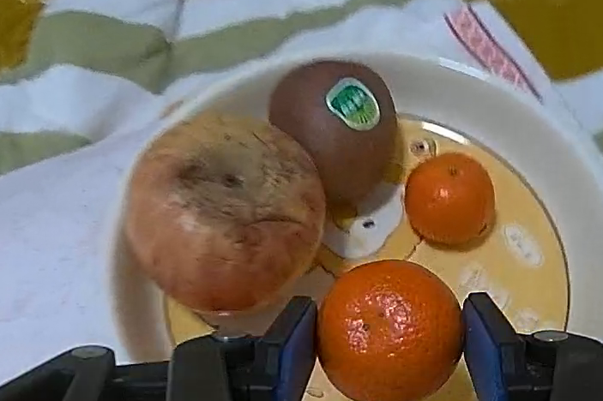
[request] After mirroring the image top-to-bottom, which would appear higher, the kiwi or the old apple?
(A) the kiwi
(B) the old apple
[reply] (B) the old apple
[request] Does the kiwi fail to be nearer the lens than the small mandarin seen at (389,331)?
(A) no
(B) yes
[reply] (B) yes
[request] Making a collage where they overlap and the real depth order is kept, which of the tiny orange seen at (449,196) or the small mandarin seen at (389,331) goes behind?
(A) the tiny orange
(B) the small mandarin
[reply] (A) the tiny orange
[request] After a quarter turn to the right, which edge would the plate seen at (595,187) be closer to, the top or bottom?
(A) top
(B) bottom
[reply] (B) bottom
[request] From the camera's view, would pushing the old apple on its left side make it slide toward the tiny orange seen at (449,196)?
(A) yes
(B) no
[reply] (A) yes
[request] To bring the old apple horizontally closer to the small mandarin seen at (389,331), is moving it leftward in the image the wrong way?
(A) yes
(B) no
[reply] (A) yes
